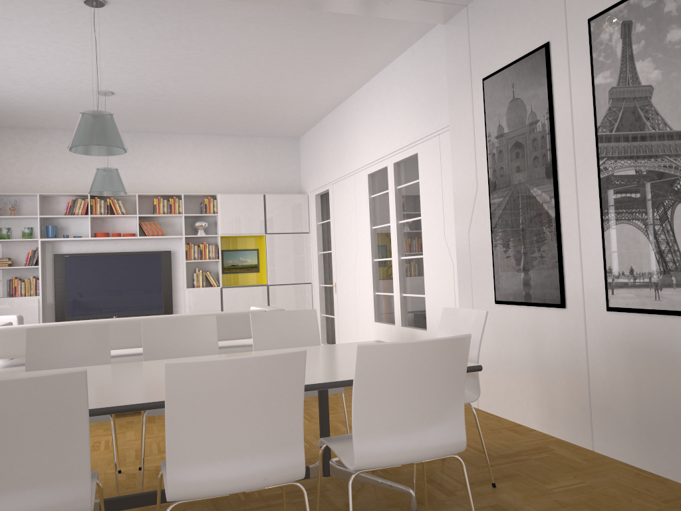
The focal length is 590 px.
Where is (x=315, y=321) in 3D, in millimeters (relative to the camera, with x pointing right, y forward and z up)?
(-176, 4151, -553)

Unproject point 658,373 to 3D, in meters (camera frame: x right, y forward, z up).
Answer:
(1.73, 3.20, -0.71)

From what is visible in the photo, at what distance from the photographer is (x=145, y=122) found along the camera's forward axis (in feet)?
28.5

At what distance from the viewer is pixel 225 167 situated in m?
9.73

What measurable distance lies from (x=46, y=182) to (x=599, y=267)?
26.2 ft

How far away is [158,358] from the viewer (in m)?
3.75

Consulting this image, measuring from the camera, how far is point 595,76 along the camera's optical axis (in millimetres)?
3545

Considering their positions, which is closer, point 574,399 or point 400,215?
point 574,399

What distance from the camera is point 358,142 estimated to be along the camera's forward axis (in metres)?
7.66

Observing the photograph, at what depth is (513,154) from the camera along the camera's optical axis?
432 cm

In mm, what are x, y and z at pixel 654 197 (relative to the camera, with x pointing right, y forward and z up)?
(1689, 3175, 247)

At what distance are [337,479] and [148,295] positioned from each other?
6405mm

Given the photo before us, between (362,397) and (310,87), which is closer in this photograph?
(362,397)

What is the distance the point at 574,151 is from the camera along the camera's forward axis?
148 inches

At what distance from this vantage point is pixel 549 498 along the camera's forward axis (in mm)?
2965

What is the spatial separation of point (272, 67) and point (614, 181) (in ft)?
14.1

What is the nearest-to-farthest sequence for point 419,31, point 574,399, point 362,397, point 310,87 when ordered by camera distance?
point 362,397
point 574,399
point 419,31
point 310,87

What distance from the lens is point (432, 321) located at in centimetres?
590

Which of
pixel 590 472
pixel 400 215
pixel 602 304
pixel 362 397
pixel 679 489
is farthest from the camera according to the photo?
pixel 400 215

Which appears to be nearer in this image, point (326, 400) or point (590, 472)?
point (326, 400)

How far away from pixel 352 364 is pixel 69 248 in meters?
7.16

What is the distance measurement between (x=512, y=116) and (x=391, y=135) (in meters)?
2.49

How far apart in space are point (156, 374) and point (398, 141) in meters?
4.32
